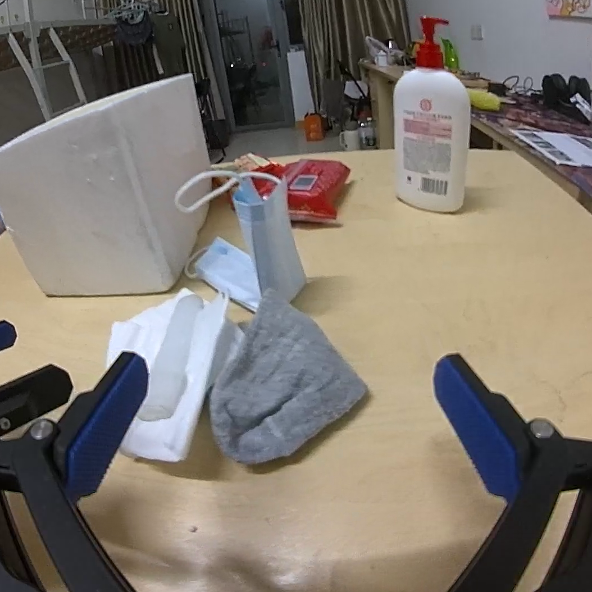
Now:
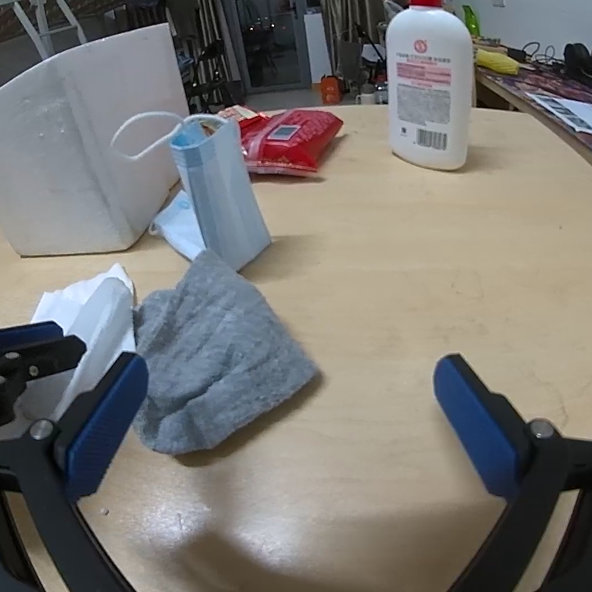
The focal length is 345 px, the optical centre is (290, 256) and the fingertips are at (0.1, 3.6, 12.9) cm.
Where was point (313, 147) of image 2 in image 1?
[329, 195]
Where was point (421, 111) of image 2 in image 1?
[425, 162]
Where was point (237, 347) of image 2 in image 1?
[308, 371]
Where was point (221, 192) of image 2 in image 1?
[275, 242]
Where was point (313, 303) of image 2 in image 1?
[355, 333]
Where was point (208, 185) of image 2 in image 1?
[268, 236]
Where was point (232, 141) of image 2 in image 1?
[282, 197]
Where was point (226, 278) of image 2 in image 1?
[292, 314]
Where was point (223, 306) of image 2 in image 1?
[292, 338]
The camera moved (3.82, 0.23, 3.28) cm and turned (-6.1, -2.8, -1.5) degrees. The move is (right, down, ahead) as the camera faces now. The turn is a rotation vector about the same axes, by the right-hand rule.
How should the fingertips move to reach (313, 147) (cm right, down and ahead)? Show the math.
In image 1: (329, 195)
Lens distortion: small
Without the rotation = (329, 195) rotated by (6.1, 2.8, 1.5) degrees = (350, 157)
Parallax in x = 350 - 313 = 37 px
Pixels from centre = 350 - 290 = 60 px
Depth = (focal length * move right - pixels from centre * move ahead) / parallax = (345 * 3.82 - 60 * 3.28) / 37 = (1317.9 - 196.8) / 37 = 1121.1 / 37 = 30.3 cm
Right of the camera: about 2.0 cm
Down from the camera: about -9.9 cm
Offset = (right, down, depth) - fingertips = (2.0, -9.9, 30.3) - (0.1, 3.6, 12.9) = (1.9, -13.5, 17.4) cm
Would closing now pinch that exact spot? no
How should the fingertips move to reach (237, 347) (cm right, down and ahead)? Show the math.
In image 1: (308, 371)
Lens distortion: small
Without the rotation = (308, 371) rotated by (6.1, 2.8, 1.5) degrees = (322, 332)
Parallax in x = 322 - 237 = 85 px
Pixels from centre = 322 - 290 = 32 px
Depth = (focal length * move right - pixels from centre * move ahead) / parallax = (345 * 3.82 - 32 * 3.28) / 85 = (1317.9 - 104.96) / 85 = 1212.94 / 85 = 14.3 cm
Right of the camera = (x - centre x) * depth / focal length = (237 - 290) * 14.3 / 345 = -2.2 cm
Down from the camera = (y - centre y) * depth / focal length = (347 - 256) * 14.3 / 345 = 3.8 cm
Offset = (right, down, depth) - fingertips = (-2.2, 3.8, 14.3) - (0.1, 3.6, 12.9) = (-2.3, 0.2, 1.4) cm
Would closing now pinch that exact spot? maybe
